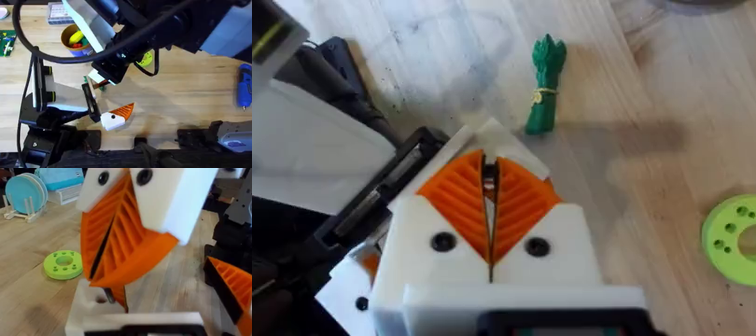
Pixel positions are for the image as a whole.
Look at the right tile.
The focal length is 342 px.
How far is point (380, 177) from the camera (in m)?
0.21
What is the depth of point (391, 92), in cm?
41.3
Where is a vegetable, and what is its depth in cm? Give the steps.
Position in the image: (545, 84)
Endpoints: (541, 134), (551, 36)
Size in the image = √((551 - 541)² + (134 - 36)²) = 99 px
Actual size ≈ 10.0 cm
Depth = focal length · actual size / size in the image = 342 · 10.0 / 99 = 34.5 cm
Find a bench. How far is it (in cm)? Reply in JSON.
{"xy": [627, 177], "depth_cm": 36.3}
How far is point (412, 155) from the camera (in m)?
0.21
